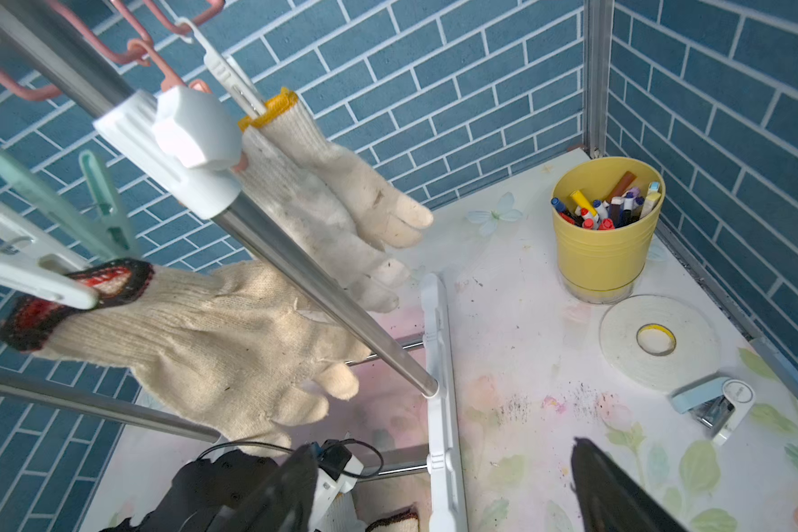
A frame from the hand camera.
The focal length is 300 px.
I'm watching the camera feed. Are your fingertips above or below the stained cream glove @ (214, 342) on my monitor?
below

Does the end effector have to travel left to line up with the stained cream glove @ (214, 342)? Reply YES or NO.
YES

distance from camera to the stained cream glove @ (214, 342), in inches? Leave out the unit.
8.6

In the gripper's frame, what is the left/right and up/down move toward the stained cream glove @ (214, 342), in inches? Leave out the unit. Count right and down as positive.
[-6.4, 1.9]

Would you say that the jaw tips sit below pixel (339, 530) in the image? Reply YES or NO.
NO

